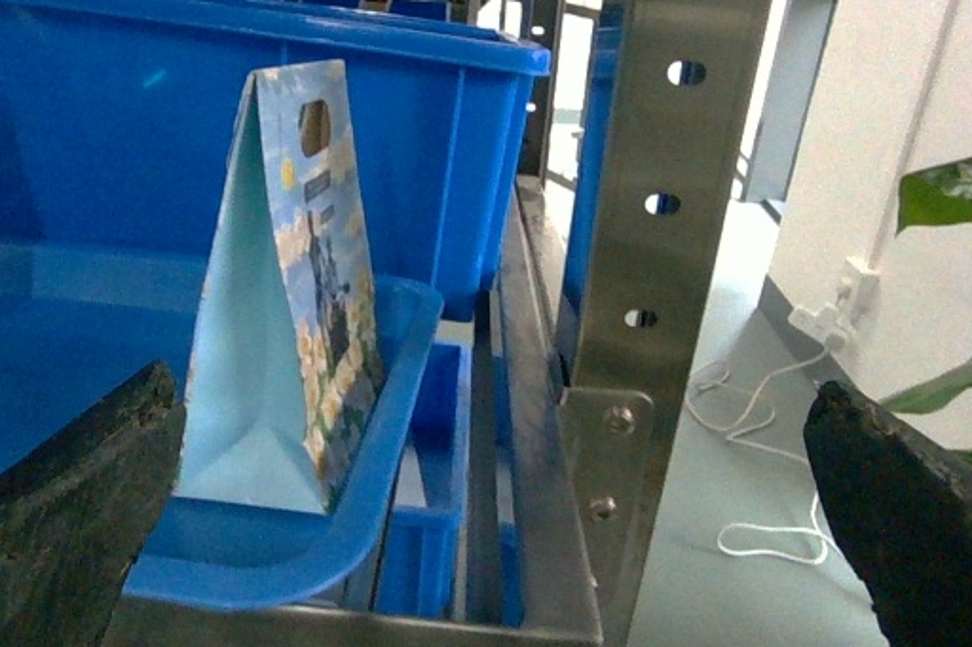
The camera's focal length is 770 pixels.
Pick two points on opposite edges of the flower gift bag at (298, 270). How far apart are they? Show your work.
True span ≈ 17.0 cm
Edges: (269, 507), (324, 63)
Span in the image = √((324 − 269)² + (507 − 63)²) = 447 px
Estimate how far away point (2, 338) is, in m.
0.389
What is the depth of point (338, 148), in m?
0.326
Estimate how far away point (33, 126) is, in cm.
44.1
